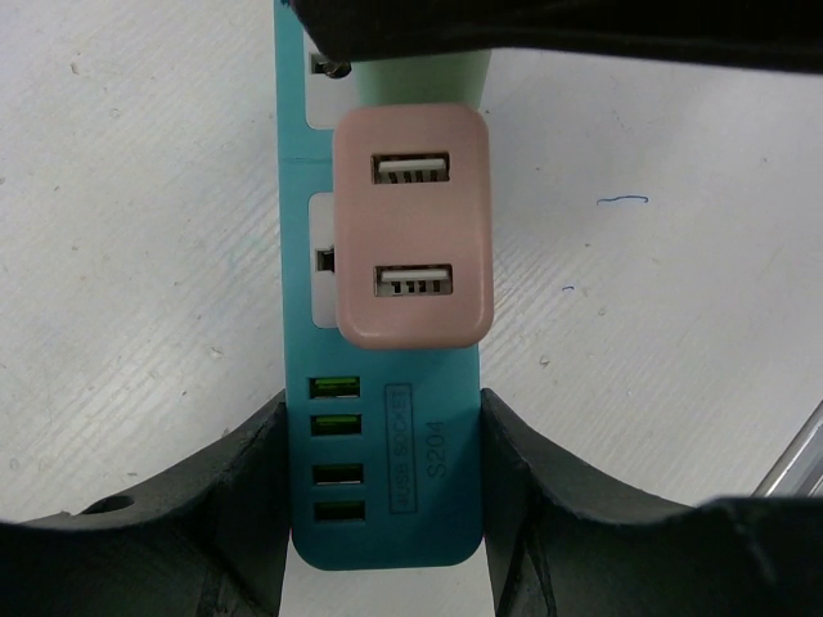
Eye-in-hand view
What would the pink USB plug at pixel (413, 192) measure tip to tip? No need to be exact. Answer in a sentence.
Judging from the image, the pink USB plug at pixel (413, 192) is about 4 cm long.
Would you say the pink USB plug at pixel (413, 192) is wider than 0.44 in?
yes
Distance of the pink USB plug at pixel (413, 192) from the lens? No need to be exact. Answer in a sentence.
The distance from the camera to the pink USB plug at pixel (413, 192) is 8 cm.
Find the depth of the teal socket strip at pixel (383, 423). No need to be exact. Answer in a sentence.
The teal socket strip at pixel (383, 423) appears at a camera distance of 12 cm.
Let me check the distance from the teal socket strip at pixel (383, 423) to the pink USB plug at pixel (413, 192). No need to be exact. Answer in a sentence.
From the teal socket strip at pixel (383, 423) to the pink USB plug at pixel (413, 192) it is 6 cm.
